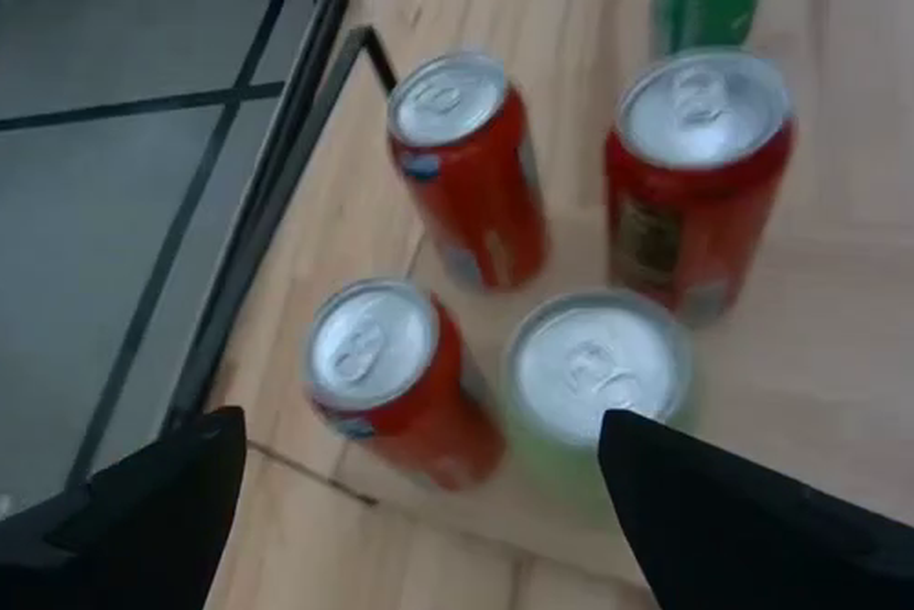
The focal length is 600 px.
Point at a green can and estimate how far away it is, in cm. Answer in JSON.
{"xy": [698, 28], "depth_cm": 38.8}
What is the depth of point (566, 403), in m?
0.18
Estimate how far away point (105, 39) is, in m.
2.51
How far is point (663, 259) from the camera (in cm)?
24.6
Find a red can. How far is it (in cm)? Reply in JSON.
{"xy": [458, 138], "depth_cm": 24.8}
